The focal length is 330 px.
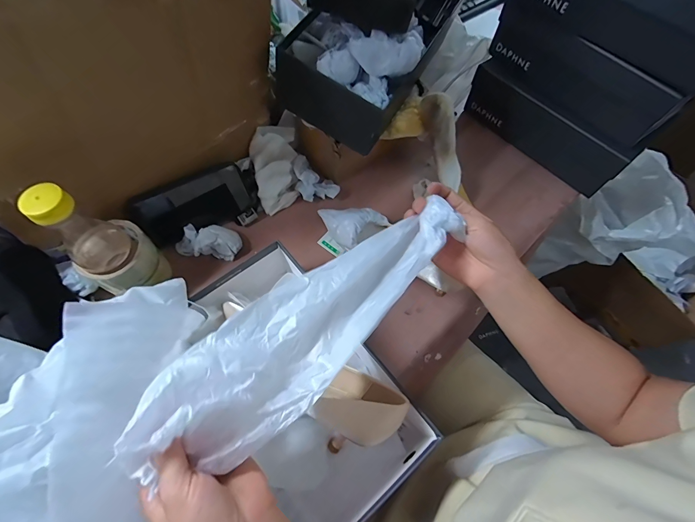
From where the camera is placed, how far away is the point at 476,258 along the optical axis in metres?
0.338

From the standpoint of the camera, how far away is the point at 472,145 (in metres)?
0.634

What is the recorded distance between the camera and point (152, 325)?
28.1cm

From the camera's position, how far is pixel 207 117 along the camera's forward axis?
46.5cm

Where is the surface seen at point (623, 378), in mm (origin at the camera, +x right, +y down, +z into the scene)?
(276, 118, 334)

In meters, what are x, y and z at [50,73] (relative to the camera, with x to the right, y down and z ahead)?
(-0.287, -0.181, 0.323)

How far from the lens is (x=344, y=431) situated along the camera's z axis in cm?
35.2

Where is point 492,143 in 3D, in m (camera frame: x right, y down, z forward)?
(0.284, -0.230, 0.655)

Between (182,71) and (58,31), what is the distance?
0.120 m

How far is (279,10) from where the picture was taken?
0.723 metres

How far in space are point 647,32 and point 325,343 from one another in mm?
560

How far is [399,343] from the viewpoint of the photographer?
465 mm

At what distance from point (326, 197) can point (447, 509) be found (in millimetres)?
458

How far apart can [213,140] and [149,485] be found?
1.404 feet

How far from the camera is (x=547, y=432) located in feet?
1.416

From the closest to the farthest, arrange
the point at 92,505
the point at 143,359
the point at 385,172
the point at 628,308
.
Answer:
1. the point at 92,505
2. the point at 143,359
3. the point at 385,172
4. the point at 628,308

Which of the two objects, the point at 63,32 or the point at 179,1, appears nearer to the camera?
the point at 63,32

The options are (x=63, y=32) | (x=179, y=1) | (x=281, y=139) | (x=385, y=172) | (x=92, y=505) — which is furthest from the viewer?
(x=385, y=172)

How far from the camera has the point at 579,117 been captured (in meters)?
0.537

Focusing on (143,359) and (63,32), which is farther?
(63,32)

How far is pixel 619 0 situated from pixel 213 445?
0.676 metres

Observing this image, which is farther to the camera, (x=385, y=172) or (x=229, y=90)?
(x=385, y=172)

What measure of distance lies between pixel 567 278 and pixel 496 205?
0.618 metres
